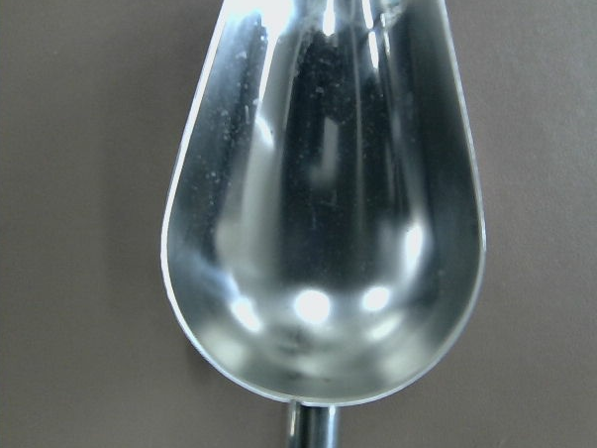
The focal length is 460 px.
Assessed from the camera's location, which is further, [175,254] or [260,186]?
[260,186]

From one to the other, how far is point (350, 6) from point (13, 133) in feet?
0.47

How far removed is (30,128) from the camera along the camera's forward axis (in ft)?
0.60

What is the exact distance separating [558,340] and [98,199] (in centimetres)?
19.2

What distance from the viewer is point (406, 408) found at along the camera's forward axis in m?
0.18

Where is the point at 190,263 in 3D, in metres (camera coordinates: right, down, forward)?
(-0.036, 0.013, 0.151)

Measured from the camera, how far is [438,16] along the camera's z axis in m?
0.17

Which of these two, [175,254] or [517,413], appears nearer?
[175,254]

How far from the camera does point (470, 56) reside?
6.93 inches

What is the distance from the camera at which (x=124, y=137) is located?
7.20 inches

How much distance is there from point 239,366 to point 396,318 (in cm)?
5.6

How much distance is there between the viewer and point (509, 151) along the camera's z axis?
0.581 feet

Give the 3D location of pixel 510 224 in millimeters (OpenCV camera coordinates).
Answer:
(82, 0, 179)

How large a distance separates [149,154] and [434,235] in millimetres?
114

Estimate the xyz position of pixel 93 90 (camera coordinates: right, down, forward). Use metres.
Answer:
(-0.082, -0.053, 0.182)

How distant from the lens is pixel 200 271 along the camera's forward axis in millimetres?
153

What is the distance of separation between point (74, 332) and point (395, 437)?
0.451 ft

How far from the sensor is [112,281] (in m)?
0.19

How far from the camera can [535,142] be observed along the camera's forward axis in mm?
177

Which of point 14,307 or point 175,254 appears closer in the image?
point 175,254

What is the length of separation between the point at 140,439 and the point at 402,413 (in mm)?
108
